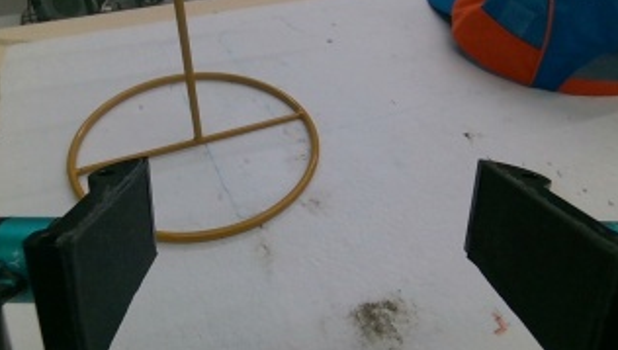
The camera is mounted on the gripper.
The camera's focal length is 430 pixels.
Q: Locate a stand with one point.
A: (198, 139)
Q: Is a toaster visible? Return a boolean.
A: False
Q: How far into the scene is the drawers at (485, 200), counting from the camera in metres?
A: I can't find the drawers in this picture.
